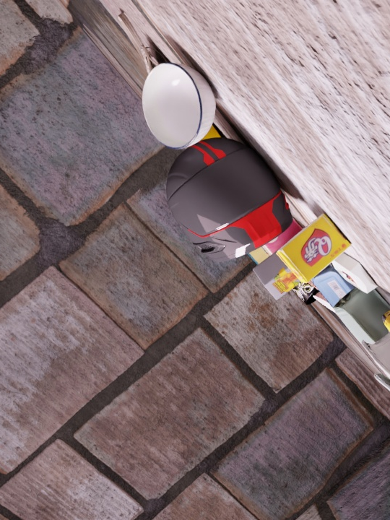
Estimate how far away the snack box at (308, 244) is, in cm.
94.5
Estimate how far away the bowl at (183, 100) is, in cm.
94.1
